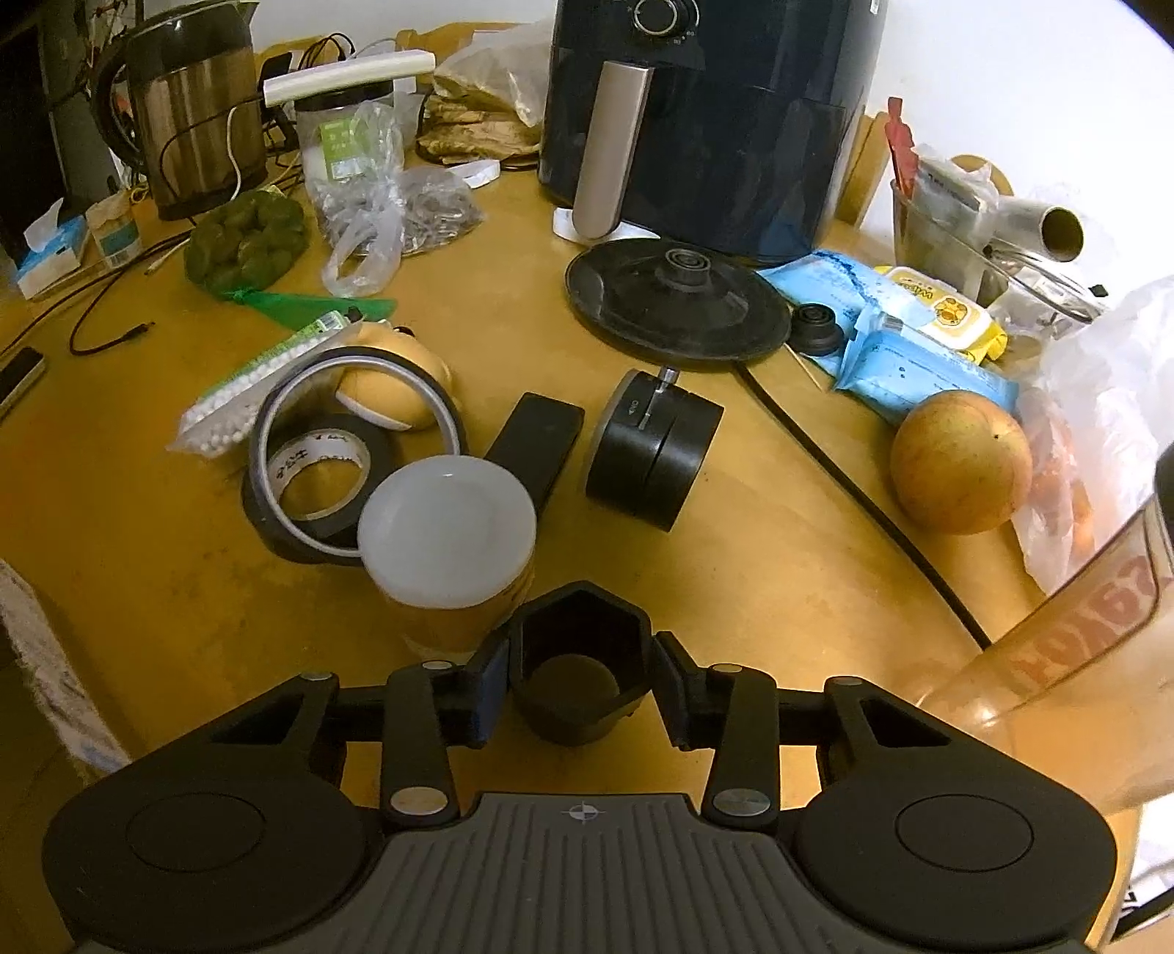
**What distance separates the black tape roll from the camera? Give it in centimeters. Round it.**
23 centimeters

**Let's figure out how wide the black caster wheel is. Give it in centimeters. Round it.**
4 centimeters

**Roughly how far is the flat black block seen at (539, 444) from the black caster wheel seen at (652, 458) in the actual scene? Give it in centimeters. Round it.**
6 centimeters

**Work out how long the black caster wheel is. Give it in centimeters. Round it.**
6 centimeters

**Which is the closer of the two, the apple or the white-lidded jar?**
the white-lidded jar

